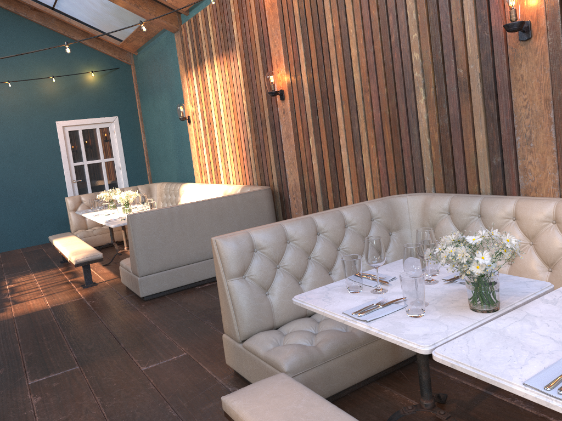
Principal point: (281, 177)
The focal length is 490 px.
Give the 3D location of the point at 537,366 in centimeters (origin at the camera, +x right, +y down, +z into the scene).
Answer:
(73, 54, 138)

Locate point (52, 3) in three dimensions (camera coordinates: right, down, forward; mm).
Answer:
(-3966, -3034, 8446)

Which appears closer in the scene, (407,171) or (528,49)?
(528,49)

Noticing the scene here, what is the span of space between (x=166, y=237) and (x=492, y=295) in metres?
3.55

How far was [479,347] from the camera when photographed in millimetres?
1526

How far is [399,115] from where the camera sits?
383 centimetres

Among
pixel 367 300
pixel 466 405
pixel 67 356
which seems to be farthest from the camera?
pixel 67 356

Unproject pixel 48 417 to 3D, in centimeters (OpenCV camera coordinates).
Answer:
(-132, 136, 275)

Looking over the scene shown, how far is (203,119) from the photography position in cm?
709

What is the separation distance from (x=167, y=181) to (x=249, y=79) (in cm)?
400

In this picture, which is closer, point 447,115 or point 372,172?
point 447,115

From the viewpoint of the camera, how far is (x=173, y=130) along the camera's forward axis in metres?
8.42

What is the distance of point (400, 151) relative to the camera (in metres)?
3.88

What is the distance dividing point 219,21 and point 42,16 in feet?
14.9

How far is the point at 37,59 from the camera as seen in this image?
8.88m

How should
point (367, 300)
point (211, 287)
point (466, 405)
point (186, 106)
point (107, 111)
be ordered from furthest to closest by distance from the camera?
point (107, 111) → point (186, 106) → point (211, 287) → point (466, 405) → point (367, 300)

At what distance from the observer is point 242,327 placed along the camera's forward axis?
9.13ft

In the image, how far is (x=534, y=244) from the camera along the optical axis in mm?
2779

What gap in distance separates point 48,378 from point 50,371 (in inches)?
4.0

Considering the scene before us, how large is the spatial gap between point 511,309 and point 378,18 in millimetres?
2709

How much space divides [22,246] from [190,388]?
719 centimetres

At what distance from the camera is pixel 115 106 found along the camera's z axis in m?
9.60

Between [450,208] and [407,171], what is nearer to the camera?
[450,208]
